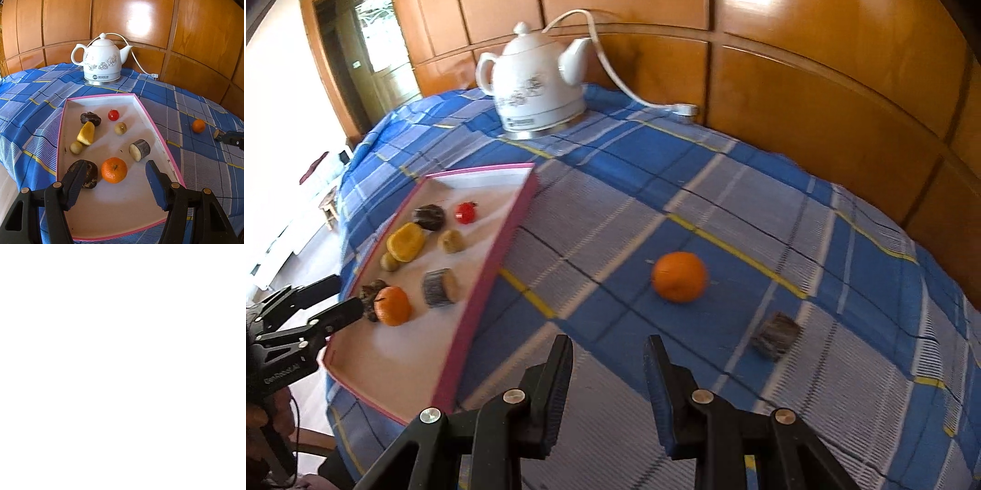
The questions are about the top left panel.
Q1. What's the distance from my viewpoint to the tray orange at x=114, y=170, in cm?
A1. Roughly 14.7 centimeters.

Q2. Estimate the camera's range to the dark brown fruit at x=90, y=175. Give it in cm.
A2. Its depth is about 14.8 centimeters.

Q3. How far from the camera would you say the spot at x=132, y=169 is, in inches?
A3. 7.3 inches, roughly.

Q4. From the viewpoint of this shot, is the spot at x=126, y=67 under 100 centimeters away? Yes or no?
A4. yes

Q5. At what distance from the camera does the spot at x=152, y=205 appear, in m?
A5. It's roughly 0.142 meters from the lens.

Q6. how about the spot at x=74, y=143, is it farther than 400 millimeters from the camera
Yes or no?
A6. no

